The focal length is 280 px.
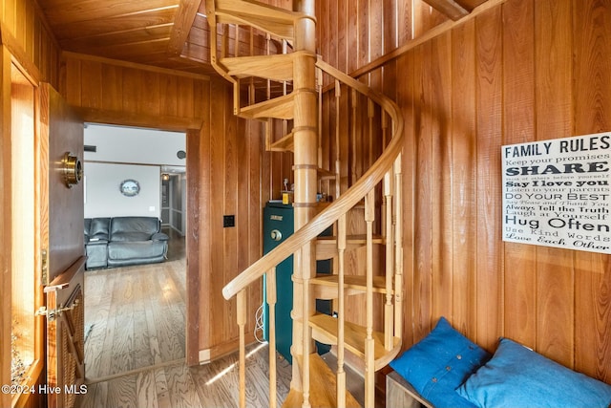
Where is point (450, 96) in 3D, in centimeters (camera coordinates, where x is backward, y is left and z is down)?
(-163, -83, -62)

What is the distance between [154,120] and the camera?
2.31 metres

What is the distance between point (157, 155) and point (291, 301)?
603 cm

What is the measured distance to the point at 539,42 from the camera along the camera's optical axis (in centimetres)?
130

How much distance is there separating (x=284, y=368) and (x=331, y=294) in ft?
3.68

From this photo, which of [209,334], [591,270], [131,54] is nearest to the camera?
[591,270]

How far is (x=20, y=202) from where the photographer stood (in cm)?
152

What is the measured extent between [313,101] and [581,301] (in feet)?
5.20

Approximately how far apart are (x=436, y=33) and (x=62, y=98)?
2.29 m

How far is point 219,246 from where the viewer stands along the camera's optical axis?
2586 mm

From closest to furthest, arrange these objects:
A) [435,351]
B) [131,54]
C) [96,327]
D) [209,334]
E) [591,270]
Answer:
[591,270] → [435,351] → [131,54] → [209,334] → [96,327]

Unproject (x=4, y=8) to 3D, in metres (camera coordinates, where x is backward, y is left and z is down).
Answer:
(-1.14, 1.22, -0.79)

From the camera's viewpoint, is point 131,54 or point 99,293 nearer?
point 131,54

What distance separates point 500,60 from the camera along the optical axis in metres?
1.42

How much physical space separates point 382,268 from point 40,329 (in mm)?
2135

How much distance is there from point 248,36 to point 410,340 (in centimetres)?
255

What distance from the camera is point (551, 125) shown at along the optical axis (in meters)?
1.26

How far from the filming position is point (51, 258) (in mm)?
1542

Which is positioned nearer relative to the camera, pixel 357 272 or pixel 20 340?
pixel 20 340

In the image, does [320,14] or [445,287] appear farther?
[320,14]

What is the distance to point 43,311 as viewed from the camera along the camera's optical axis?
58.0 inches

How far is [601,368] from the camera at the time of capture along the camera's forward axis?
1.15 meters

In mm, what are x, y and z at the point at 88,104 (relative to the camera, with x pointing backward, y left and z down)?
(-2125, 1631, -746)
